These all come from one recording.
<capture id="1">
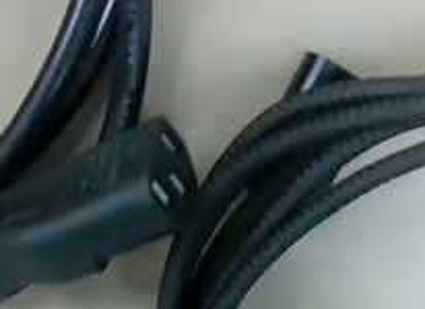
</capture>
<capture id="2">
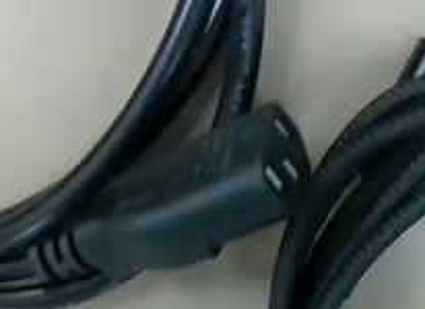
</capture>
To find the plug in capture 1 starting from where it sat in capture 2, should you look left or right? Left
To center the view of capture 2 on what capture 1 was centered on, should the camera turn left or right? Right
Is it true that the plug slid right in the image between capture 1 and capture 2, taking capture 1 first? Yes
